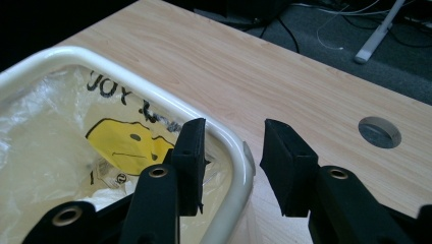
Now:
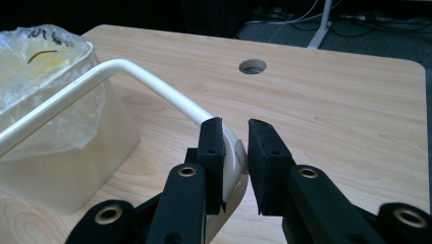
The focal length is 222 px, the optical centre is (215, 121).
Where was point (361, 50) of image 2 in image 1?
[421, 66]
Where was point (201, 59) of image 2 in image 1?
[298, 96]
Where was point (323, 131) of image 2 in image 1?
out of view
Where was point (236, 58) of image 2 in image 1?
[352, 109]
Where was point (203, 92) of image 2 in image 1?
hidden
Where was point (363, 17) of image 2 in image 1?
[430, 25]
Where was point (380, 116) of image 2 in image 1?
out of view
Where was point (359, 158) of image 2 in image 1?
out of view
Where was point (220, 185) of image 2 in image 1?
on the gripper
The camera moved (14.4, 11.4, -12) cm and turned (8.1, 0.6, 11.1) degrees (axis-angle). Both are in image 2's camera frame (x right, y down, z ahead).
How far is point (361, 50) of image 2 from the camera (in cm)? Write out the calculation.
Same point in image 1: (421, 66)
Lens distortion: small
With the camera's turn undone = (421, 66) rotated by (-8.1, -0.6, -11.1) degrees = (399, 62)
Parallax in x = 399 − 361 = 38 px
Pixels from centre = 399 − 215 = 184 px
Depth = (focal length × move right − pixels from centre × move ahead) / parallax = (222 × 14.4 − 184 × (-12)) / 38 = (3196.8 − (-2208)) / 38 = 5404.8 / 38 = 142.2 cm
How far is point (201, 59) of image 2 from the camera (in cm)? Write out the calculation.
Same point in image 1: (298, 96)
Lens distortion: small
With the camera's turn undone = (298, 96) rotated by (-8.1, -0.6, -11.1) degrees = (291, 112)
Parallax in x = 291 − 201 = 90 px
Pixels from centre = 291 − 215 = 76 px
Depth = (focal length × move right − pixels from centre × move ahead) / parallax = (222 × 14.4 − 76 × (-12)) / 90 = (3196.8 − (-912)) / 90 = 4108.8 / 90 = 45.7 cm
